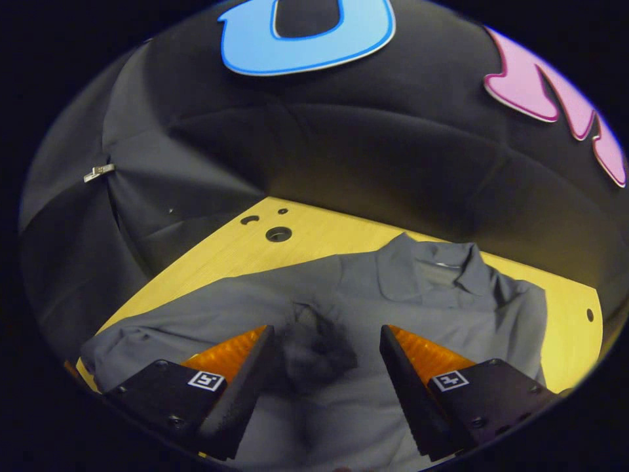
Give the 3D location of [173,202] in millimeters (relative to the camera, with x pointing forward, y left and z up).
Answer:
(535, 436, 117)

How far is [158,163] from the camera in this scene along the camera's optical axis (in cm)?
40.9

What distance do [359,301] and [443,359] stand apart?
199mm

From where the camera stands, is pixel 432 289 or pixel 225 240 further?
pixel 225 240

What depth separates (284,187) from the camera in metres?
0.46

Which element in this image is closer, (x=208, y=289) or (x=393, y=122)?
(x=393, y=122)

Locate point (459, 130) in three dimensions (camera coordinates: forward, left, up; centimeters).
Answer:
(19.7, -19.0, 16.3)

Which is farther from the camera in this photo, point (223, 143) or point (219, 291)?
point (223, 143)

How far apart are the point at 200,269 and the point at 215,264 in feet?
0.11

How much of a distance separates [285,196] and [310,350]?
38.4cm

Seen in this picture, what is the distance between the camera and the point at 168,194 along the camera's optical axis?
511 millimetres

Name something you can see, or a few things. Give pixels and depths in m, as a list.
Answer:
- shirt [405, 308]: 0.259 m

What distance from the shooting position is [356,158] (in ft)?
1.04

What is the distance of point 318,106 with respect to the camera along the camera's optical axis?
0.846 feet

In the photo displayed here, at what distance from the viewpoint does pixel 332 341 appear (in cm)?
23.1

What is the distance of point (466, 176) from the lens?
0.25 m

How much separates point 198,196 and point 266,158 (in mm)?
254

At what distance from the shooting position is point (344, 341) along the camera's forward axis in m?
0.23
